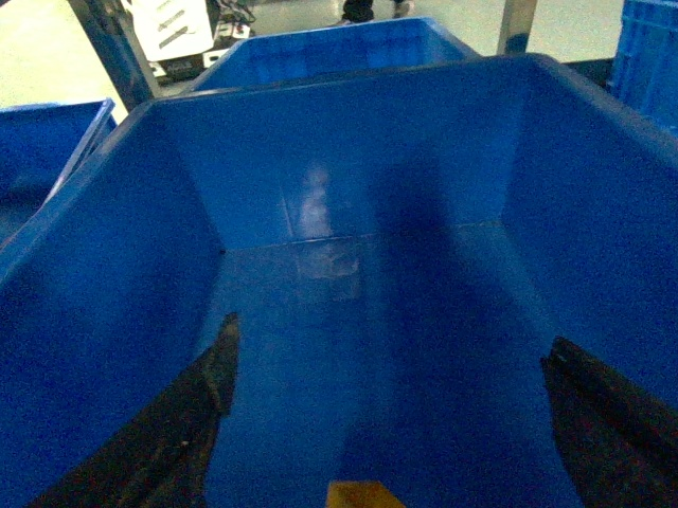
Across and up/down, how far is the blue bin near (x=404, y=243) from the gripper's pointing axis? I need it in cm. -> 5.2 centimetres right, 14.0 centimetres down
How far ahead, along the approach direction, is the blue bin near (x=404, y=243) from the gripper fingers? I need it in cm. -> 31.8 centimetres
